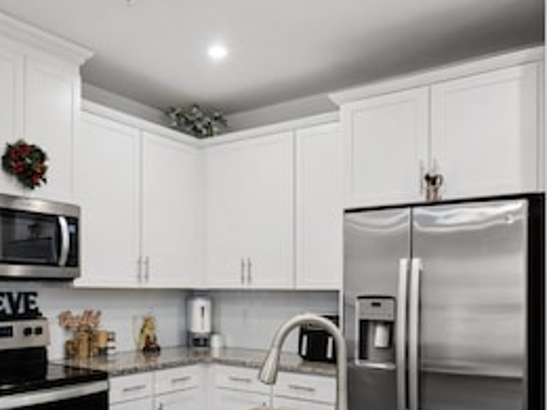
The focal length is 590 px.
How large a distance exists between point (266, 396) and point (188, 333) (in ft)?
3.55

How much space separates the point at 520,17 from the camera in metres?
3.30

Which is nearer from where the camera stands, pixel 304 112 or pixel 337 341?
pixel 337 341

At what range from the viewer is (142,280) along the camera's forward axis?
368 centimetres

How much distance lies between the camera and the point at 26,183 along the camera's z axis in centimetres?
291

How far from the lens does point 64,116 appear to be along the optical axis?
3.20 meters

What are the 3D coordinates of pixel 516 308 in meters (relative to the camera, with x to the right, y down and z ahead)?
(1.06, 0.48, 2.77)

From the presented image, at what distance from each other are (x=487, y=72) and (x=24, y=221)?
7.89 feet

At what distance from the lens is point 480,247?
2.90 m

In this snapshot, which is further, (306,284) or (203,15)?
(306,284)

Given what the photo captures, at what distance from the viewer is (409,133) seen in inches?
133

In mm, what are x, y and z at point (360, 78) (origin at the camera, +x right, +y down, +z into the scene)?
(525, -770, 4092)

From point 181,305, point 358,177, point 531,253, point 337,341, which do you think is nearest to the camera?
point 337,341

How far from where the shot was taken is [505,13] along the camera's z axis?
3.25m

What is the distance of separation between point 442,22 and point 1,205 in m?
2.38

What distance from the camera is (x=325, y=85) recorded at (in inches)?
164

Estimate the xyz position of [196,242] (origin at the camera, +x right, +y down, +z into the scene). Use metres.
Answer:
(-0.55, 0.28, 4.15)

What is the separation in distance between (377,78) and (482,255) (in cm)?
161

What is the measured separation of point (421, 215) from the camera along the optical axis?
3.09 m

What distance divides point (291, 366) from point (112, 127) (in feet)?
5.87

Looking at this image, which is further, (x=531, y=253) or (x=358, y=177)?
(x=358, y=177)

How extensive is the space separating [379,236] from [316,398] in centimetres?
96

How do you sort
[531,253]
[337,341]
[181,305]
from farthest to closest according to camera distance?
[181,305]
[531,253]
[337,341]
